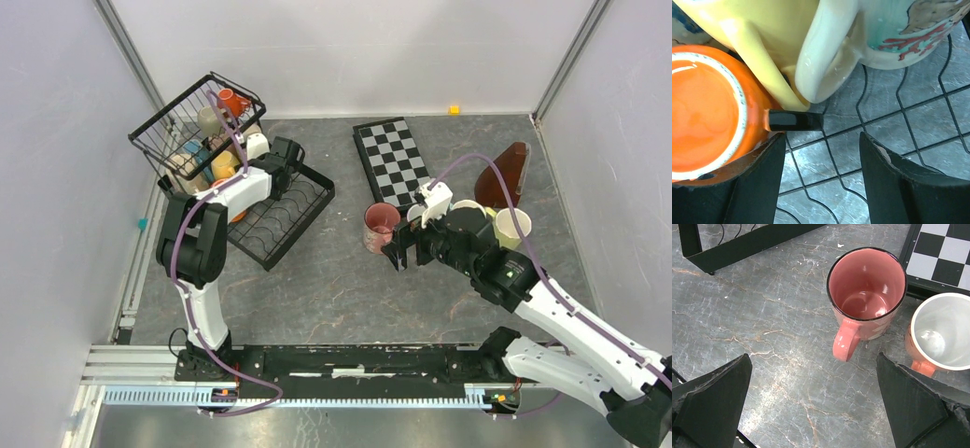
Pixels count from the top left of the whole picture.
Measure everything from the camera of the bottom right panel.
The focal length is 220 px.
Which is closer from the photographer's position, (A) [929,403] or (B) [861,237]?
(A) [929,403]

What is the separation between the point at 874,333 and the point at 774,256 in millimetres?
241

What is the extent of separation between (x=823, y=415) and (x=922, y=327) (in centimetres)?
19.4

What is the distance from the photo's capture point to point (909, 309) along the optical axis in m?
0.34

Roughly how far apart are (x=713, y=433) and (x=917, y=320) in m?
0.24

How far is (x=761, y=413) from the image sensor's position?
35.0 centimetres

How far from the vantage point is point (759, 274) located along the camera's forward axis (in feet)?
1.33

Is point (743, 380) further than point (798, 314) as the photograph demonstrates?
No

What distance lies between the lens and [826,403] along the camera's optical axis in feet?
1.10

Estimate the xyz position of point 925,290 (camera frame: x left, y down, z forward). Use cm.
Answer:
(-14.7, -6.4, 31.4)

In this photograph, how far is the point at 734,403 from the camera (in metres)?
0.12

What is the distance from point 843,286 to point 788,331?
0.404 feet

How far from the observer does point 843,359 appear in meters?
0.25

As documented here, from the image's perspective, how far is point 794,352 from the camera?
361 mm

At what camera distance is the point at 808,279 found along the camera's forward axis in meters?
0.39

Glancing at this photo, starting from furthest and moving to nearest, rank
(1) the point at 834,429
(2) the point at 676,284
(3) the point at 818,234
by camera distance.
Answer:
(2) the point at 676,284 > (3) the point at 818,234 > (1) the point at 834,429

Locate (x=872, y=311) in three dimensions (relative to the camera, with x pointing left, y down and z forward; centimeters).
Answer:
(-8.1, -3.9, 35.0)
